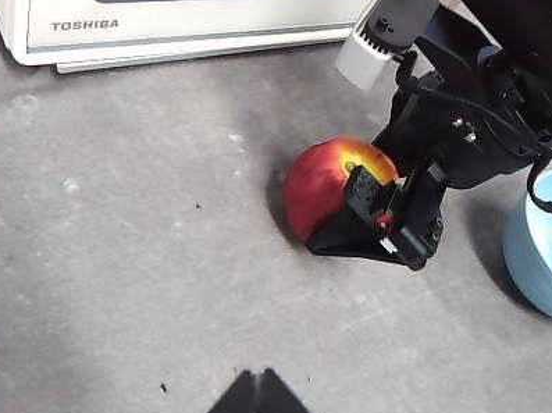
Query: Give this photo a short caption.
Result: Robot gripper holding an apple
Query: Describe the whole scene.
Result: A black robotic gripper is closed around a red and yellow apple on a grey surface. A white Toshiba appliance sits at the top, and part of a light blue container is visible at the right edge. The tips of another dark object show at the bottom edge.
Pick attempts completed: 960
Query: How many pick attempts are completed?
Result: 960 pick attempts
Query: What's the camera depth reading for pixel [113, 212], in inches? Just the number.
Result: 15
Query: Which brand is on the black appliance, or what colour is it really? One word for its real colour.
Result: White
